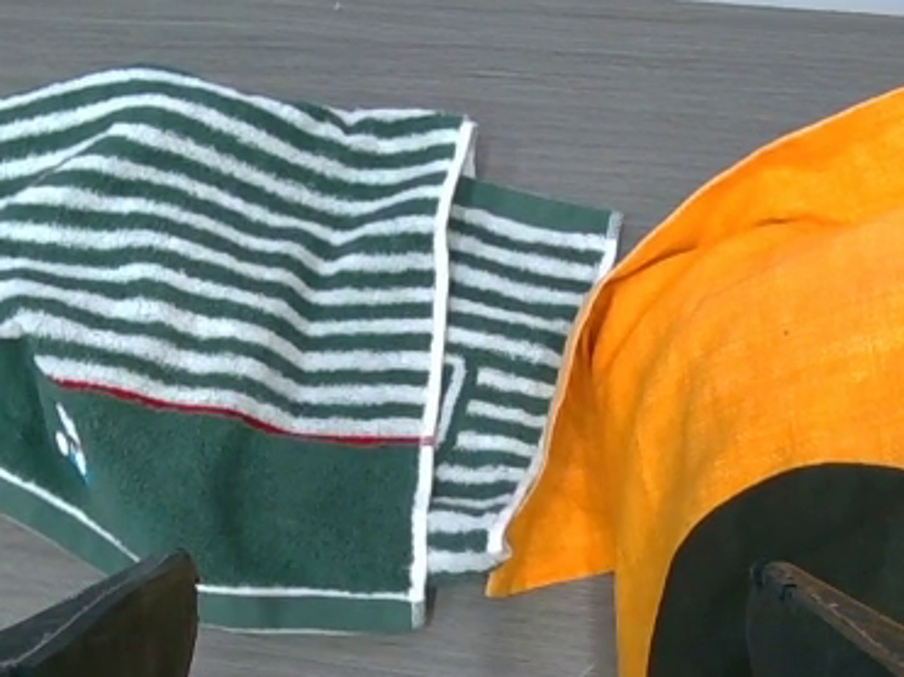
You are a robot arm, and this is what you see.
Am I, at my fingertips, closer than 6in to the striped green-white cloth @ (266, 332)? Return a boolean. false
